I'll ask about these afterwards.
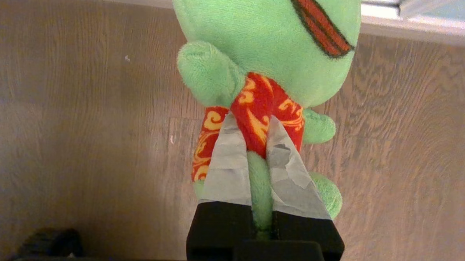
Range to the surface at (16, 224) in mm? 562
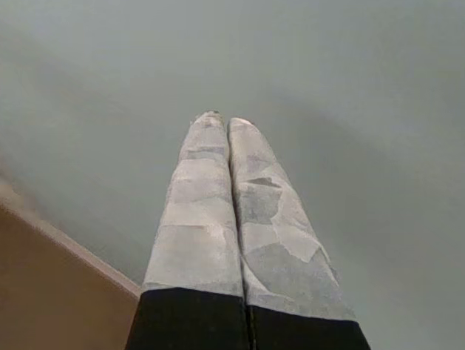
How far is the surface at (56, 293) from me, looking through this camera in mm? 889
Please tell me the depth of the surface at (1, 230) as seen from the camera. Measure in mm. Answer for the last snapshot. 929
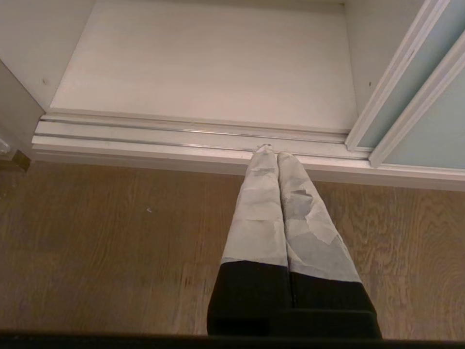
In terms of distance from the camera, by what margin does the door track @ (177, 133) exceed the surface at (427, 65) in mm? 289
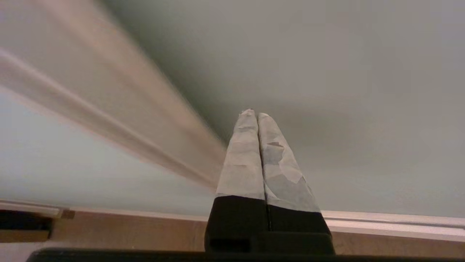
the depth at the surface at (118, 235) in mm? 907
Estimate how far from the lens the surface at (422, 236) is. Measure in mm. 649
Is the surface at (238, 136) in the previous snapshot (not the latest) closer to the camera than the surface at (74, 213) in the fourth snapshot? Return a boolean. True
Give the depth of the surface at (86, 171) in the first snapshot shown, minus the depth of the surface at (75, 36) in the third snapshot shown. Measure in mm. -327
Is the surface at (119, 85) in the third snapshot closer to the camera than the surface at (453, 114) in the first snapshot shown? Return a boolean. False
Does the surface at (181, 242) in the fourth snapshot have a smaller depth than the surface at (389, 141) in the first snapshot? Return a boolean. False
